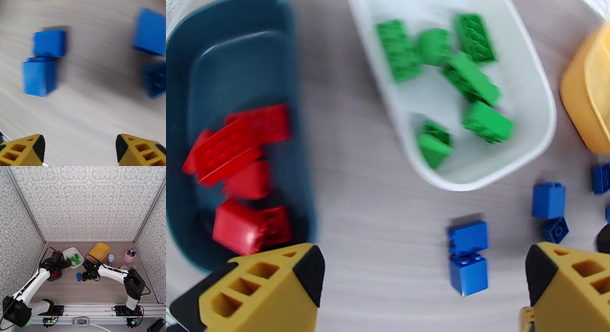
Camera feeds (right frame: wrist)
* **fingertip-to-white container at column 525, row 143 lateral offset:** 11.1cm to the right
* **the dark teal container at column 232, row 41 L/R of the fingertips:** Left
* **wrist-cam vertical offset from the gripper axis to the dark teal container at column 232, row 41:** 8.7cm up
